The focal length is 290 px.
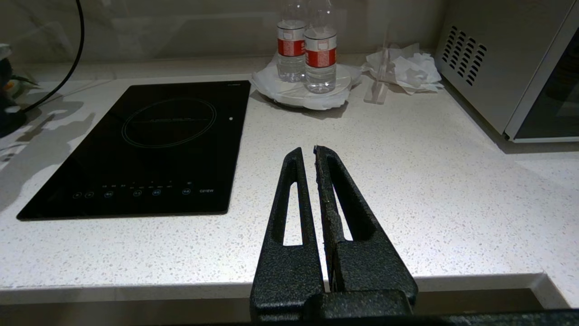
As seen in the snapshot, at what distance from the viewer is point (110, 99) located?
69.7 centimetres

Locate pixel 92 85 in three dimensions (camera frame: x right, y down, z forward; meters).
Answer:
(-0.519, -0.206, 0.760)

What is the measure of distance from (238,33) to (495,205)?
0.67 metres

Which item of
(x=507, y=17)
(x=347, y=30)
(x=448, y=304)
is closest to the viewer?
(x=448, y=304)

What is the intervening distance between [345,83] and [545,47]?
33.4cm

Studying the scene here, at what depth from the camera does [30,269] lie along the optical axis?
1.202ft

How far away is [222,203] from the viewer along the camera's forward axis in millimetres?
434

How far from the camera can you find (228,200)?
43.9 cm

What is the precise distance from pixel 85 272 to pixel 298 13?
57.3 centimetres

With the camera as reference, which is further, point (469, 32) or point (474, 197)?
point (469, 32)

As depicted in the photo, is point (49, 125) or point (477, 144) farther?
point (49, 125)

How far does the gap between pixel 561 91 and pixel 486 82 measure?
0.399 ft

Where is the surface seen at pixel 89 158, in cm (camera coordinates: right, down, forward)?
(-36.4, -1.0, 52.5)

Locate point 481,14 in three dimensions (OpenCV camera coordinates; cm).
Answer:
(36.8, -28.6, 55.1)

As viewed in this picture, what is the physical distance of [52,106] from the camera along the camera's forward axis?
26.98 inches

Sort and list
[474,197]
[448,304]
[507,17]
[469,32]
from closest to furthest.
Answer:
[448,304] → [474,197] → [507,17] → [469,32]

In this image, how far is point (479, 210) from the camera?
416mm

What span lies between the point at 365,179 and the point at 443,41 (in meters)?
0.45

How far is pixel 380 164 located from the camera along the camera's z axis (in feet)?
1.64

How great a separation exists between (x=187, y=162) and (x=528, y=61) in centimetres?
58.0

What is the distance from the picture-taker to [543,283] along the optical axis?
1.133 ft

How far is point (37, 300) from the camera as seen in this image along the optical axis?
0.36 metres

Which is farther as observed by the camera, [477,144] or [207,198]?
[477,144]
